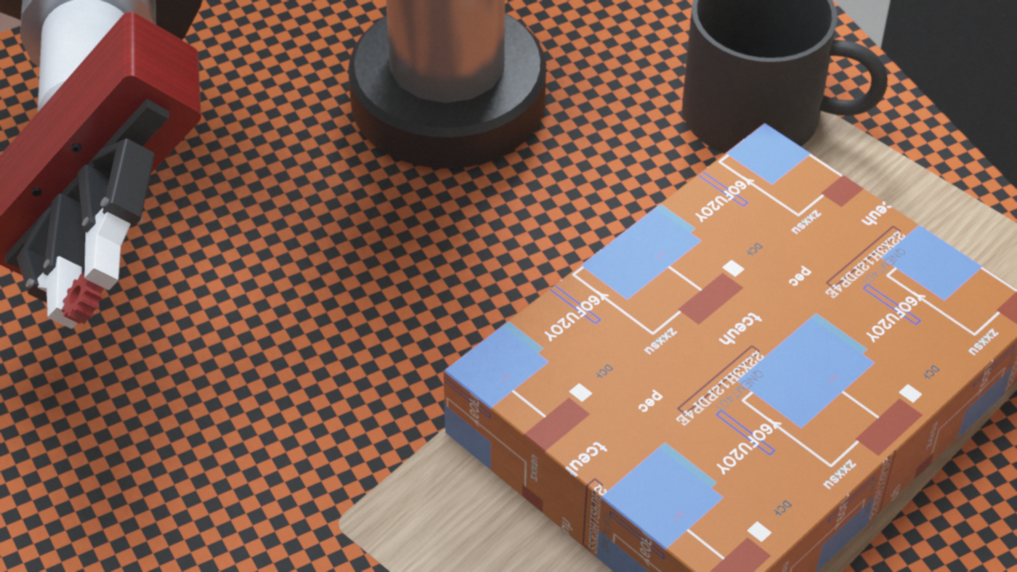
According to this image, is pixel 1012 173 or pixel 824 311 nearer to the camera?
pixel 824 311

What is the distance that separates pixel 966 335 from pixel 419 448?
0.299 meters

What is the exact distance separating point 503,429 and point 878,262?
23.2 centimetres

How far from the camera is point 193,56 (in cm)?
99.0

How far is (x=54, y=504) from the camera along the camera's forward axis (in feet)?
3.472

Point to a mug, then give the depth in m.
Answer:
(767,86), 1.179 m

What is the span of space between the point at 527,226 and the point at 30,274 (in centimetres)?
33.3

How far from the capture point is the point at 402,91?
1.213 metres

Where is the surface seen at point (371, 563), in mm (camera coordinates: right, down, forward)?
(-71, 144, 1036)

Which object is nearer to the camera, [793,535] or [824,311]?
[793,535]

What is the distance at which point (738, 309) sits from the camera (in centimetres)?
107.5

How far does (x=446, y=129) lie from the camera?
1193 millimetres

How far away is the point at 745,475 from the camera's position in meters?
1.005

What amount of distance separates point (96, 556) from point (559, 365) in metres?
0.260

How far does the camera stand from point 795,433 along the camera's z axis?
1.022m

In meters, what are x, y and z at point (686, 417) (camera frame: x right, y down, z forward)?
(0.092, 0.067, 1.028)

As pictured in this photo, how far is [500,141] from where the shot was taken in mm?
1210
